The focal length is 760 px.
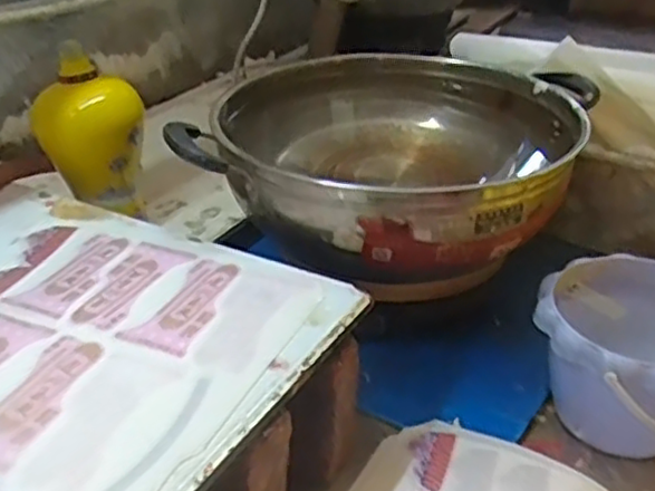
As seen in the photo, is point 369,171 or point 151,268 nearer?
point 151,268

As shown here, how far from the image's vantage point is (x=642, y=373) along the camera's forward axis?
0.529 metres

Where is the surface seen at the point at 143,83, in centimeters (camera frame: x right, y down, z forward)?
(-31.1, -27.4, 129.4)

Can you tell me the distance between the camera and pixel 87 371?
0.496 meters

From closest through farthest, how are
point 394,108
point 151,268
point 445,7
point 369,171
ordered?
point 151,268
point 369,171
point 394,108
point 445,7

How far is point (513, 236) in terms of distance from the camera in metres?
0.623

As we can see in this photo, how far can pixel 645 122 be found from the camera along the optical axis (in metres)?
0.814

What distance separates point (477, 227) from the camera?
1.946ft

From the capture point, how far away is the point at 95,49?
1.150 meters

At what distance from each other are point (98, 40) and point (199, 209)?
0.425 meters

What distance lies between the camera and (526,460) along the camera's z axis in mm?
586

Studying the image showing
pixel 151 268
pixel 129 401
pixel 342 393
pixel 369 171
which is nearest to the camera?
pixel 129 401

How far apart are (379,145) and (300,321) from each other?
0.311 m

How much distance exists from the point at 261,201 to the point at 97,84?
0.747 feet

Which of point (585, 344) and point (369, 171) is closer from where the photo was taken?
point (585, 344)

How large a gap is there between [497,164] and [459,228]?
0.194m

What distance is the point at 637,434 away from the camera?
57.2cm

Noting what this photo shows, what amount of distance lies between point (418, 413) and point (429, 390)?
1.12 inches

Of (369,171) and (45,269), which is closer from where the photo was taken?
(45,269)

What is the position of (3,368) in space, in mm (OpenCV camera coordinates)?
(-210, 80, 501)

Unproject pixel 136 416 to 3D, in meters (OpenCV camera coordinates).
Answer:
(-0.113, 0.102, 0.456)

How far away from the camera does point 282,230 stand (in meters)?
0.647

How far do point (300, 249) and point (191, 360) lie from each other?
0.174 metres
